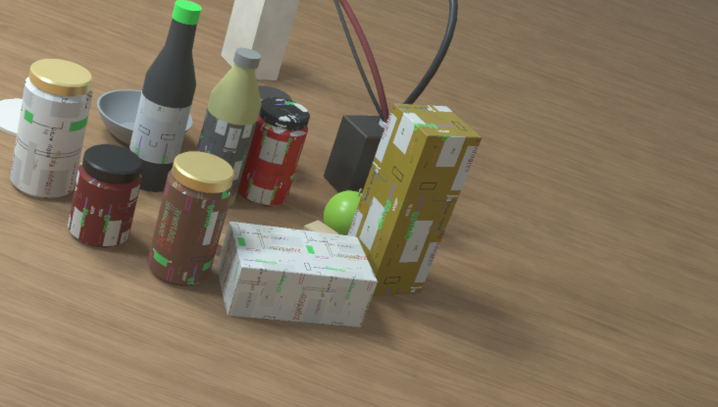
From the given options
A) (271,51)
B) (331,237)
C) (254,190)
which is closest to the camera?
(331,237)

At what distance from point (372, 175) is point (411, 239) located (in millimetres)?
86

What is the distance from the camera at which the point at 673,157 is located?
1.893 metres

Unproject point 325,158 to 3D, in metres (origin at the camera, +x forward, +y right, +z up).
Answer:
(1.440, -0.049, 0.065)

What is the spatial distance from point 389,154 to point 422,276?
0.159 metres

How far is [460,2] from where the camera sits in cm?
240.4

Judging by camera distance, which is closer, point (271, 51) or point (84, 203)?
point (84, 203)

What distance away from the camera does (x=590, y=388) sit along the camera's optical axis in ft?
3.715

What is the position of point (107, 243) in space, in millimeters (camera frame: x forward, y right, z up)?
(1075, -270, -43)

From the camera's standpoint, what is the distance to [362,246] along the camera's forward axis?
1166 millimetres

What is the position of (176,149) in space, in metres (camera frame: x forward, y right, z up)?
(1.202, -0.220, 0.065)

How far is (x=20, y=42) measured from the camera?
4.821 ft

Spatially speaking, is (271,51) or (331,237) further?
(271,51)

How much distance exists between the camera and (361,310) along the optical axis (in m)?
1.086

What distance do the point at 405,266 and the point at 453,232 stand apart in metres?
0.217

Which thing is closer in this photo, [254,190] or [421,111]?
[421,111]

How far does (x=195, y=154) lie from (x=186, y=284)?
13.9 cm

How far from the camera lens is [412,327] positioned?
1131mm

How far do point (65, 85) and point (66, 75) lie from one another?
0.081 feet

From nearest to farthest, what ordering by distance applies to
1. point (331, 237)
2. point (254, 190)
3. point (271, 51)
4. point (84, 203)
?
1. point (84, 203)
2. point (331, 237)
3. point (254, 190)
4. point (271, 51)

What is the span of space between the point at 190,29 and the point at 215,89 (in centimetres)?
7.9

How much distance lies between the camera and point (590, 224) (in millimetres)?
1519

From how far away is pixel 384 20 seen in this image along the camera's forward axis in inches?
82.67
